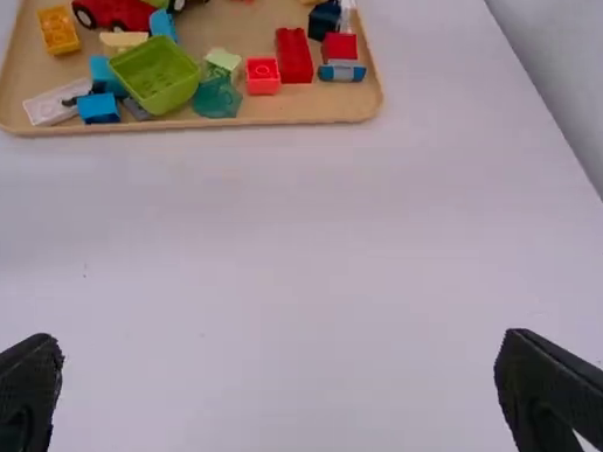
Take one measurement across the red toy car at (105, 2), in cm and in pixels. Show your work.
Actual span ≈ 8.4 cm
Opposite edges: (74, 0), (154, 7)
Span in pixels = √((154 - 74)² + (7 - 0)²) = 80 px
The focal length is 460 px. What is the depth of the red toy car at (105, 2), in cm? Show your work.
Depth = focal length · actual span / span in pixels = 460 · 8.4 / 80 = 48.3 cm
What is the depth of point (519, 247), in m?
0.400
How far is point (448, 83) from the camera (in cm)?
50.2
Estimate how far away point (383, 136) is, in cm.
45.4
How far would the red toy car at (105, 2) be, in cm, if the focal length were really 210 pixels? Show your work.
Depth = focal length · actual span / span in pixels = 210 · 8.4 / 80 = 22.1 cm
